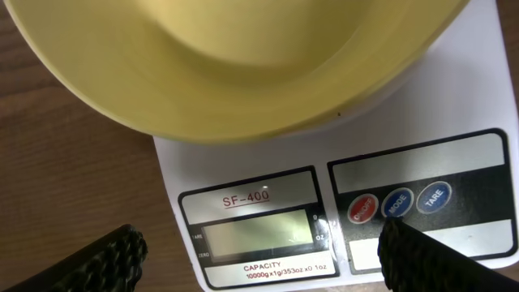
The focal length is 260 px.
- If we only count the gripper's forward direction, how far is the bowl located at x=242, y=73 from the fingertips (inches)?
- 1.2 inches.
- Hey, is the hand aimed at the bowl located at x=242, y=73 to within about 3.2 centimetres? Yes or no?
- No.
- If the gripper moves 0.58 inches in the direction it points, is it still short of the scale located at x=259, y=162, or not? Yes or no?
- Yes.
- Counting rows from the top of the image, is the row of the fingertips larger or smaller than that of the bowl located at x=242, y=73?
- Larger.
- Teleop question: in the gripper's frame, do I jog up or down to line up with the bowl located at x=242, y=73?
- Up.
